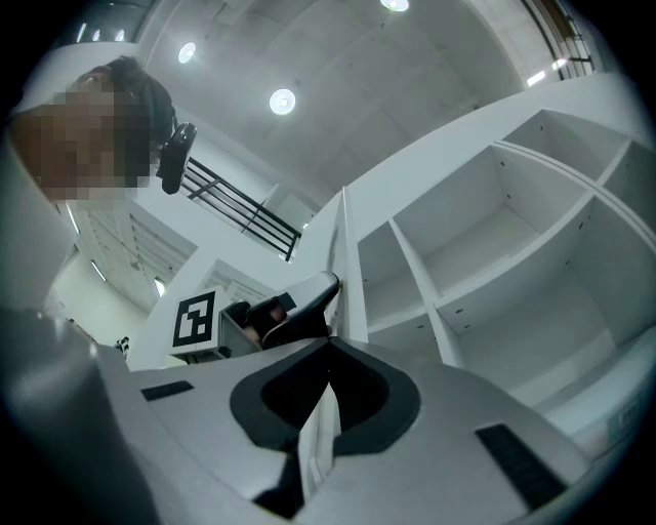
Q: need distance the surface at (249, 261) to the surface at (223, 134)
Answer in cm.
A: 319.0 centimetres.
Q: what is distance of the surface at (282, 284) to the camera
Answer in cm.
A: 163.3 centimetres.
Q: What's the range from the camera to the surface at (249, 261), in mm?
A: 1497 millimetres.
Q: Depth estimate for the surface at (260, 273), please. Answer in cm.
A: 152.4 centimetres.
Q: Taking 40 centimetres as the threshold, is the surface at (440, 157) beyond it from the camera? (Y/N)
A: Y.
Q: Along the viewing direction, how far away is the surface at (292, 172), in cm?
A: 394.9 centimetres.
